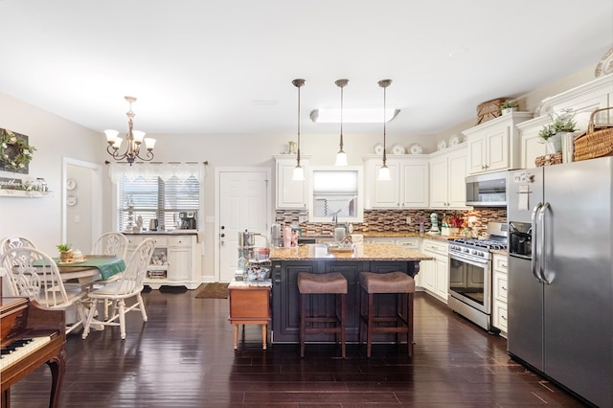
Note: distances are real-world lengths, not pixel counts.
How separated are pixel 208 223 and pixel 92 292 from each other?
7.37 ft

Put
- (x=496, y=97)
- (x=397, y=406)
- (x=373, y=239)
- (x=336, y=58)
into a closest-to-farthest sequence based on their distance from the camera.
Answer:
(x=397, y=406), (x=336, y=58), (x=496, y=97), (x=373, y=239)

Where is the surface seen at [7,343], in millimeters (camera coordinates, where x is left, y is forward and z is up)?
(1553, 1613, -723)

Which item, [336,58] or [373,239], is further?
[373,239]

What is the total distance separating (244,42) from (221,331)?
112 inches

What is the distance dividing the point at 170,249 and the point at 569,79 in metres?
5.59

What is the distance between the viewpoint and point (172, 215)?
553 centimetres

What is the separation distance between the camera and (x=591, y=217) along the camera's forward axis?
6.71ft

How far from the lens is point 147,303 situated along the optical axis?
4.38 meters

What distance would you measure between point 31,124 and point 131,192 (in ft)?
6.04

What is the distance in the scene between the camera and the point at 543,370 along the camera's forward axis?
2.42 meters

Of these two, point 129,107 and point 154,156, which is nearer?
point 129,107

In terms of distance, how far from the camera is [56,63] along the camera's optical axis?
9.00 ft

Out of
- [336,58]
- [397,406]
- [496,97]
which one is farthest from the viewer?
[496,97]

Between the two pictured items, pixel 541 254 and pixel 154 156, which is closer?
pixel 541 254

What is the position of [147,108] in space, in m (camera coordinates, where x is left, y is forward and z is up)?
(2.05, 4.02, 1.23)

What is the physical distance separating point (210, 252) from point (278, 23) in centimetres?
416

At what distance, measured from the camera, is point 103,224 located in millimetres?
5383

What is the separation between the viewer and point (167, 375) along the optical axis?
2510 millimetres

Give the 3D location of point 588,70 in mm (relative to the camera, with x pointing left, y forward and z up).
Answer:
(-2597, 2863, 1230)

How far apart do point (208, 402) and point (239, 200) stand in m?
3.63

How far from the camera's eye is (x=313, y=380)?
245 cm

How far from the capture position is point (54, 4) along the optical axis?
195 cm
